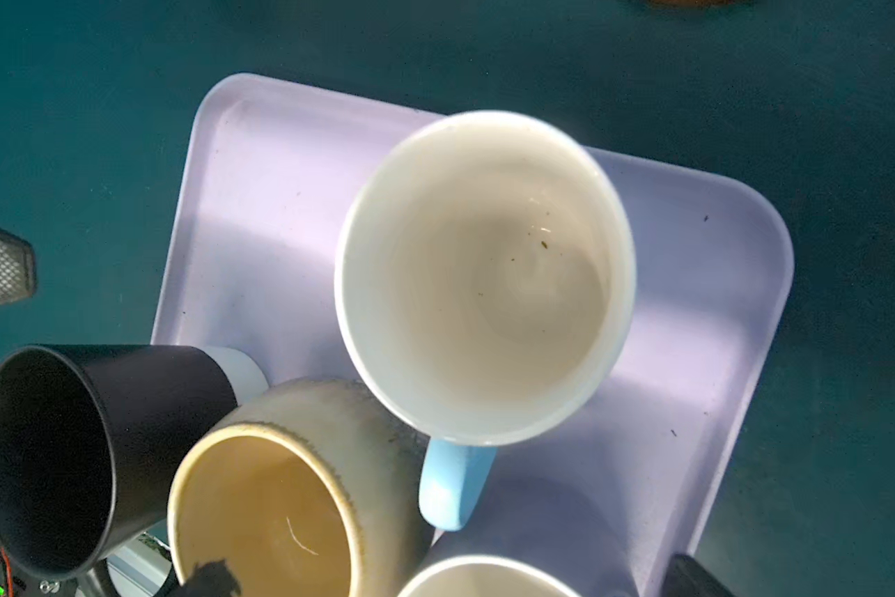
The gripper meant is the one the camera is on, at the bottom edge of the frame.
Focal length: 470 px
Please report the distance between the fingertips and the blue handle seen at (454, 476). 4.7cm.
